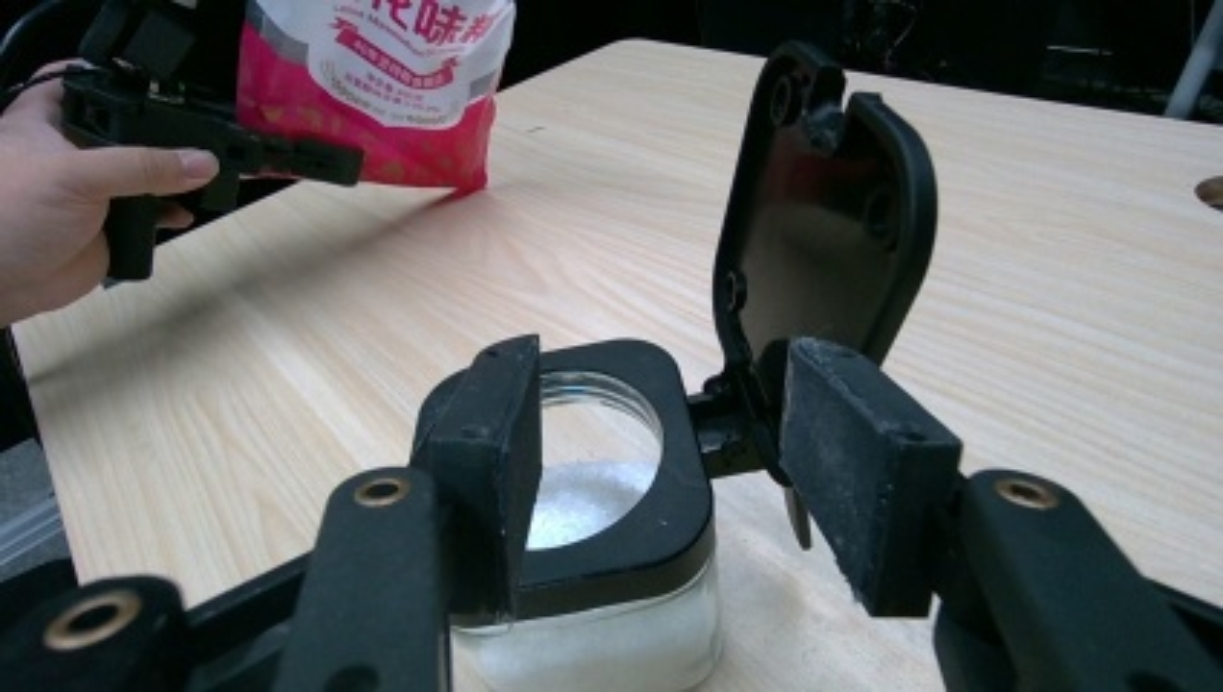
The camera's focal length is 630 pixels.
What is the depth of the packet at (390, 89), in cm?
34.0
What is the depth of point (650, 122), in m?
0.501
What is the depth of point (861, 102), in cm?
9.4
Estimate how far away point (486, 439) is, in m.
0.071
